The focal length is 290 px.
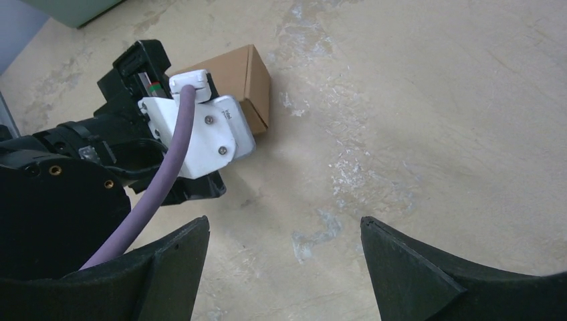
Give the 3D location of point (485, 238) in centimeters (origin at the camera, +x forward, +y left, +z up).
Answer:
(24.7, -16.9, -6.4)

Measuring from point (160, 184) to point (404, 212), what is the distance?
0.736 ft

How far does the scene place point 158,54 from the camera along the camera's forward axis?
21.4 centimetres

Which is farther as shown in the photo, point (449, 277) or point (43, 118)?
point (43, 118)

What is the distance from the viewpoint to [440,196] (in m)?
0.27

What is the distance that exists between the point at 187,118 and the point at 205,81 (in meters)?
0.03

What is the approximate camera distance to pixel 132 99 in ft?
0.68

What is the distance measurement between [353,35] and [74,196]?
0.33 m

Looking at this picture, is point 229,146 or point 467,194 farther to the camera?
point 467,194

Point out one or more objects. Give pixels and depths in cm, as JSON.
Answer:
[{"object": "sandy table", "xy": [435, 134], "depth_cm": 28.6}]

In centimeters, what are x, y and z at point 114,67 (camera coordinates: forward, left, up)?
(23.2, 14.1, 7.8)

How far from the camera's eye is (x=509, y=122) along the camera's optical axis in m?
0.27

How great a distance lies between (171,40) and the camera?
0.47m

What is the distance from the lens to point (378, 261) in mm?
121

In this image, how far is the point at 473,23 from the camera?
0.30 meters

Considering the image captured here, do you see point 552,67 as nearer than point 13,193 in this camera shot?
No

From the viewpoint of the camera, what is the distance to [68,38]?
1.922 ft
